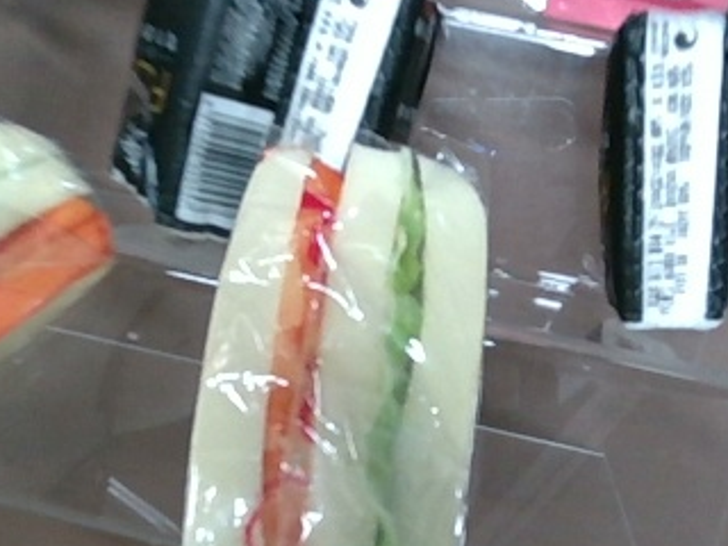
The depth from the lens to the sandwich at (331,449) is 14.6 centimeters.
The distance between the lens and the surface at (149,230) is 22.7 centimeters.
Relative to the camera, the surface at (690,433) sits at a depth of 35.6 centimeters.
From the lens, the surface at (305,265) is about 16.7 centimeters away.
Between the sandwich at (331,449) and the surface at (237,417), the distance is 1.7 centimeters.
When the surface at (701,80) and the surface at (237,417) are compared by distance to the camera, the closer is the surface at (237,417).
